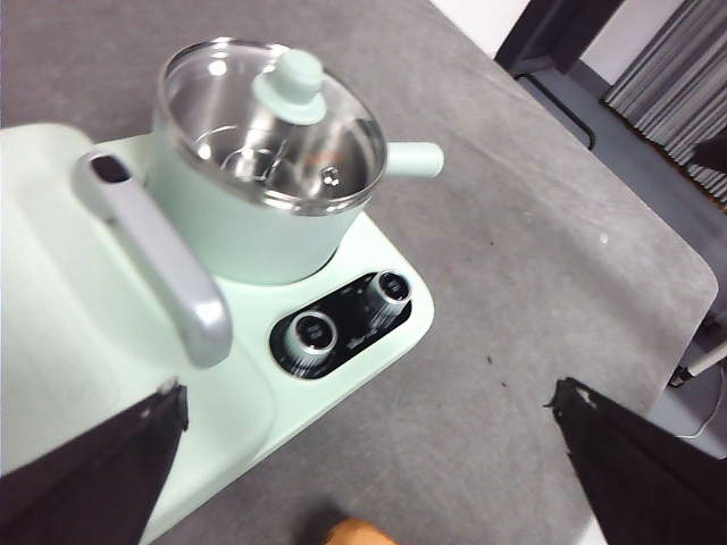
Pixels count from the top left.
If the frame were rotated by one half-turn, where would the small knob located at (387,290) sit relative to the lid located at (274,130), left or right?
left
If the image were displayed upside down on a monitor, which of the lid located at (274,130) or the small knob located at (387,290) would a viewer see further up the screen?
the small knob
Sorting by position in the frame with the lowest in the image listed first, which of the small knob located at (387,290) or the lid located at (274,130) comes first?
the small knob
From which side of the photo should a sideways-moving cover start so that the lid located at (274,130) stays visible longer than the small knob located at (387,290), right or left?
right
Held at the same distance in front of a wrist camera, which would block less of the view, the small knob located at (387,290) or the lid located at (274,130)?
the small knob
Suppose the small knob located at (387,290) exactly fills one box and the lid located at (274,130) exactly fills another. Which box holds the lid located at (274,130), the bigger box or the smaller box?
the bigger box
